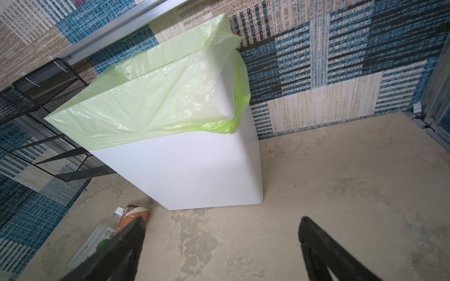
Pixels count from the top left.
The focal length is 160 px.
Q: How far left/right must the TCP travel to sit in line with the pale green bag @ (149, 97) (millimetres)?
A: left: 85
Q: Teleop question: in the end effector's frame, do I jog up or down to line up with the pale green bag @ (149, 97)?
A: up
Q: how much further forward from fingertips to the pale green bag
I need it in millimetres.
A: 129
